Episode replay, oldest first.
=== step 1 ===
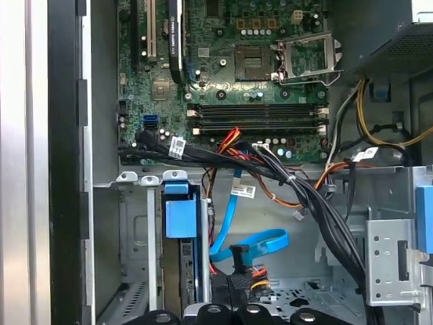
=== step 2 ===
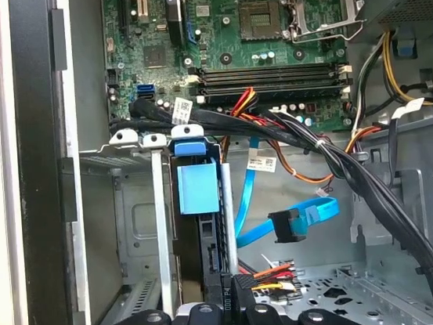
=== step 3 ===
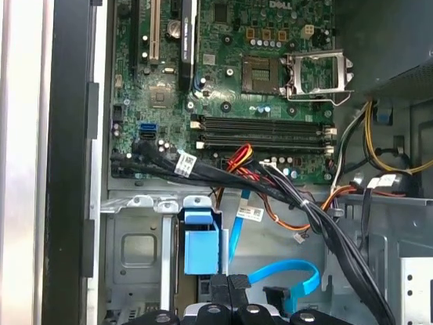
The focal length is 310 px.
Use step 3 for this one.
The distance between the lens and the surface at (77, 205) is 16.1 cm.
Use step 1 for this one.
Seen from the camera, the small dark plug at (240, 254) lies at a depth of 18.5 cm.
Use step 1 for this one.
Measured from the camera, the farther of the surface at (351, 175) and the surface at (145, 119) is the surface at (145, 119).
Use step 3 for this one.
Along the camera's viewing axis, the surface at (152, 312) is 10.6 cm out.
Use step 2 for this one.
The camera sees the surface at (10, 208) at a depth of 31.0 cm.
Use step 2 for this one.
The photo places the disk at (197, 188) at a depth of 16.7 cm.
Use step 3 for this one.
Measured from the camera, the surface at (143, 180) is 33.0 cm away.
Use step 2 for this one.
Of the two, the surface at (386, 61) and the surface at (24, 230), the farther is the surface at (386, 61).
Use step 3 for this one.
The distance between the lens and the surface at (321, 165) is 35.5 cm.
